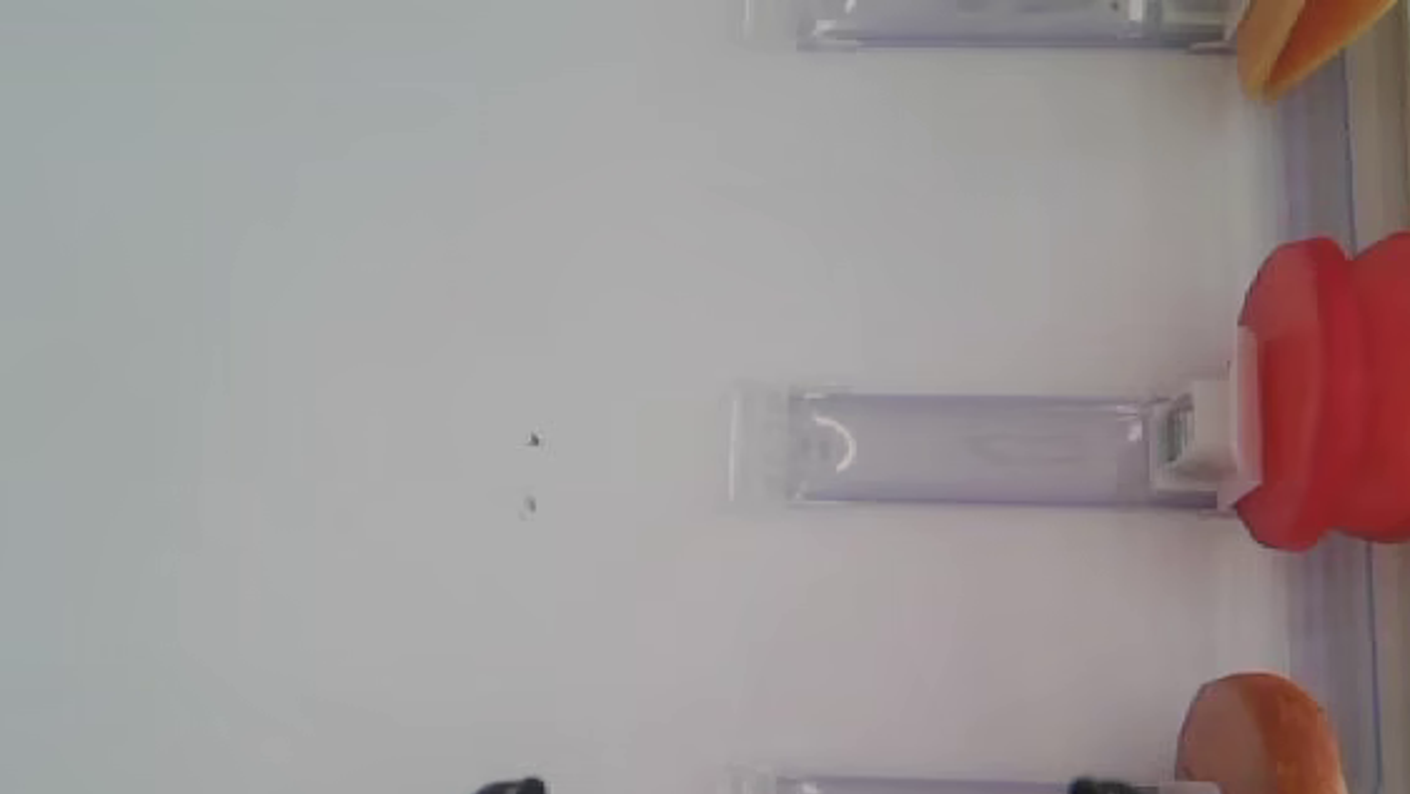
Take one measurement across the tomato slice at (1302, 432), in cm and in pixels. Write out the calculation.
True size ≈ 7.5 cm
Edges: (1301, 547), (1305, 241)
Apparent size = √((1305 - 1301)² + (547 - 241)²) = 306 px
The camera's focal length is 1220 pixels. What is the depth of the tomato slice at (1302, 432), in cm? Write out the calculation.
Depth = focal length × true size / apparent size = 1220 × 7.5 / 306 = 29.9 cm
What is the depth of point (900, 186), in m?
0.383
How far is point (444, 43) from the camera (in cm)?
39.4
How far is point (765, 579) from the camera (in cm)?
36.4
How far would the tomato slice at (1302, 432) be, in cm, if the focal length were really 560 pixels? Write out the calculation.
Depth = focal length × true size / apparent size = 560 × 7.5 / 306 = 13.7 cm
